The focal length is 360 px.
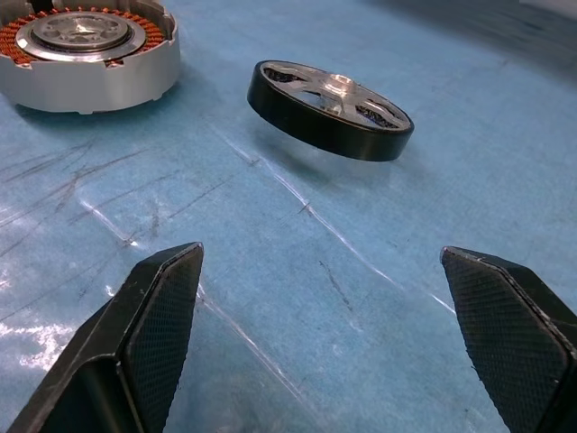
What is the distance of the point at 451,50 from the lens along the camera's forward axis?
0.321 metres

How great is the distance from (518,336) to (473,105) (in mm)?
237

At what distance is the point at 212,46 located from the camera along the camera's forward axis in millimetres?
268

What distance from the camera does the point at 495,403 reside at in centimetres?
7.6

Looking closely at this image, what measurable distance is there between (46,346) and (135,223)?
55mm

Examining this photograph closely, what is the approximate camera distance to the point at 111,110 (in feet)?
0.585

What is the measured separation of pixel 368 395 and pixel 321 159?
0.120 metres

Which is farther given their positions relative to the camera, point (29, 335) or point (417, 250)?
point (417, 250)

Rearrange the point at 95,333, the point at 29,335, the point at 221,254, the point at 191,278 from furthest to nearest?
the point at 221,254 → the point at 29,335 → the point at 191,278 → the point at 95,333

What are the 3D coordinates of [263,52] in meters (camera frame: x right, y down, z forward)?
(-0.016, -0.129, 0.276)

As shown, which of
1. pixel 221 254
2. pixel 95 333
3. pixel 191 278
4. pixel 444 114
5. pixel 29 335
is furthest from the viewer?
pixel 444 114

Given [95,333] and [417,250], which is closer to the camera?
[95,333]

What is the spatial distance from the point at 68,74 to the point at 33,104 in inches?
1.10

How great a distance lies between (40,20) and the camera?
0.595 feet

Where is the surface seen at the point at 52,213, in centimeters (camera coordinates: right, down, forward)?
(-9.6, -0.2, 14.6)

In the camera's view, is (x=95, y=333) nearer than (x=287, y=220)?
Yes

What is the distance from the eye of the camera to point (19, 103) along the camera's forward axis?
0.173 metres

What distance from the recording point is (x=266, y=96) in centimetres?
17.1

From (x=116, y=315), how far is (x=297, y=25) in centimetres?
32.2

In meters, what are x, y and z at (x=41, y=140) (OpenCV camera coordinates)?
(-0.120, -0.038, 0.173)

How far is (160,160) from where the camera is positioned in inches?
6.92

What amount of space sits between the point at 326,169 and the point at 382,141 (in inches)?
1.36

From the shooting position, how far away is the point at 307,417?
11.0 centimetres
